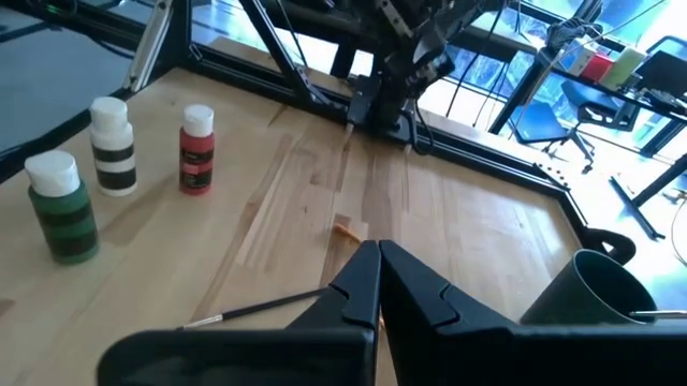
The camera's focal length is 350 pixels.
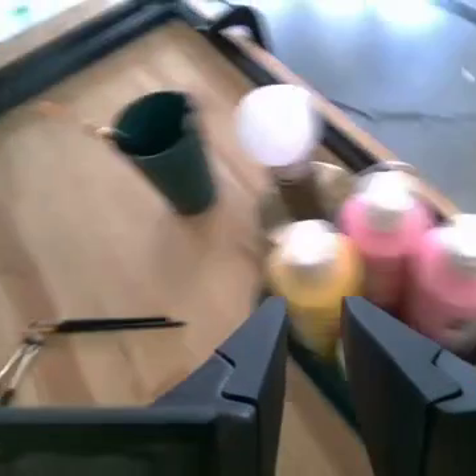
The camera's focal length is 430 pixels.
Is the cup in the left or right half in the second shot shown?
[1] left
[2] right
1
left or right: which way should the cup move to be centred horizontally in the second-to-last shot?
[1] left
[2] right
1
